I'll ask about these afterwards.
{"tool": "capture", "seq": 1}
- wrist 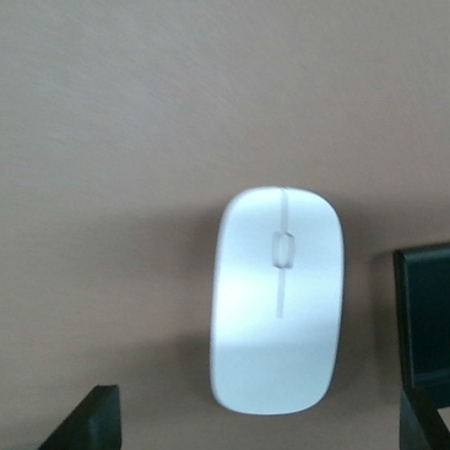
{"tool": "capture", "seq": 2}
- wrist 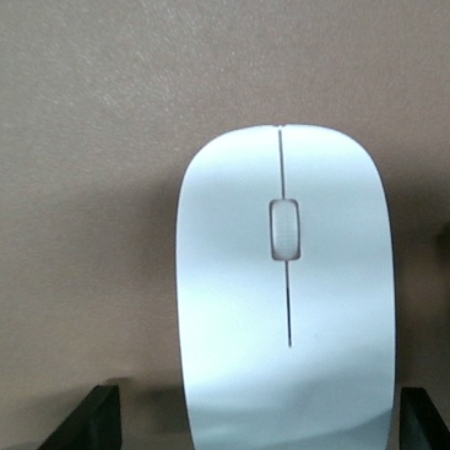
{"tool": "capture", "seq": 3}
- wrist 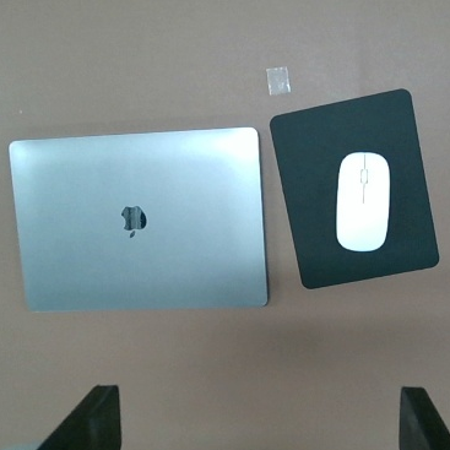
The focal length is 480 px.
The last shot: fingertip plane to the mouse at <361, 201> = 15 inches
